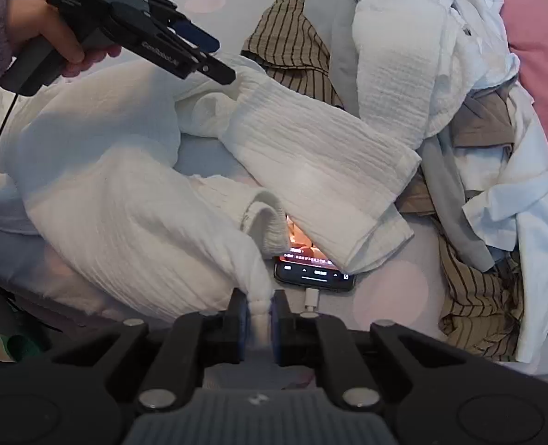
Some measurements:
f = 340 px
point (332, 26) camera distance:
386 millimetres.
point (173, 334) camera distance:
83 millimetres.
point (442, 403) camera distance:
52 millimetres.
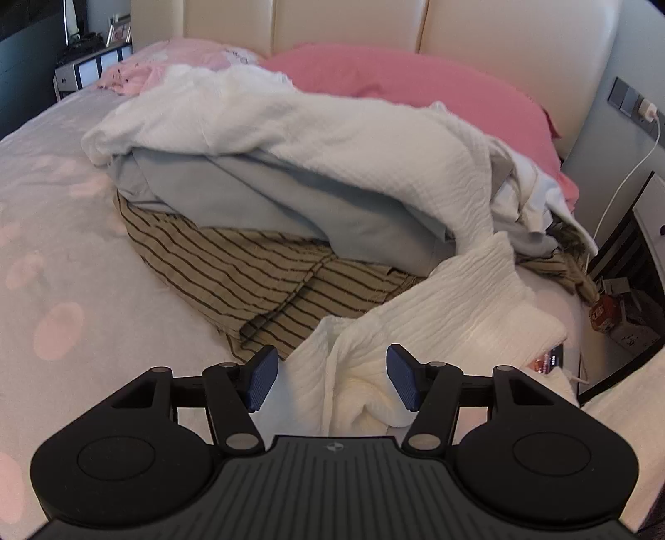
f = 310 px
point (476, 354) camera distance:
227 millimetres.
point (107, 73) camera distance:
734 millimetres.
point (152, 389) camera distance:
82 millimetres.
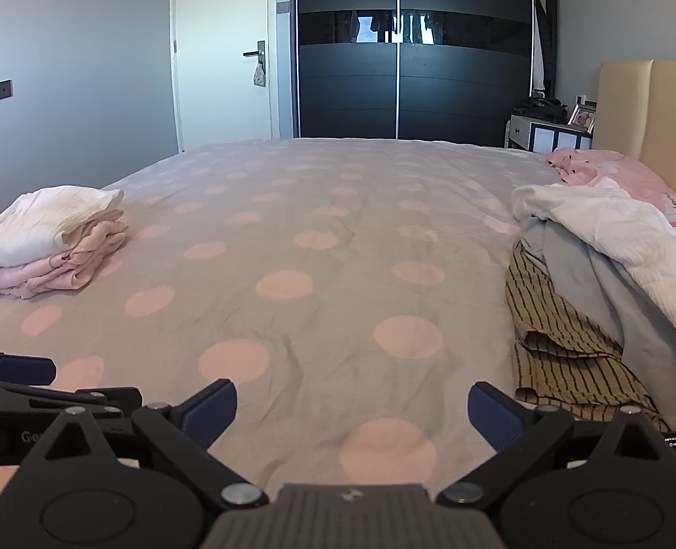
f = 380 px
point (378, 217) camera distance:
714 millimetres.
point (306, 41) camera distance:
2257 millimetres.
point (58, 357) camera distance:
352 millimetres.
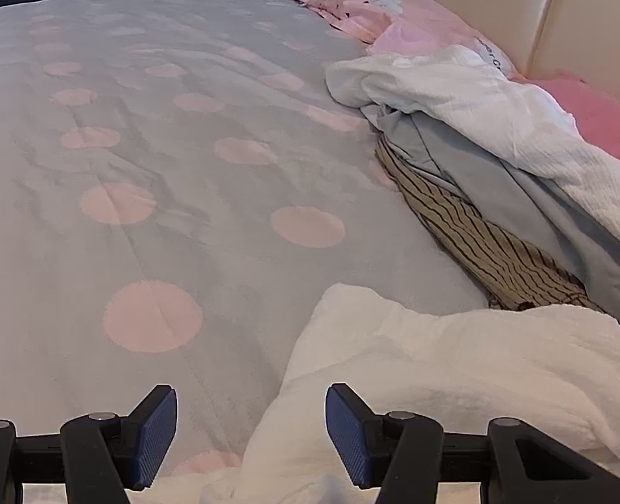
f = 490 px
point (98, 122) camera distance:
558 millimetres.
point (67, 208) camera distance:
414 millimetres.
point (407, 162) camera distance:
568 millimetres.
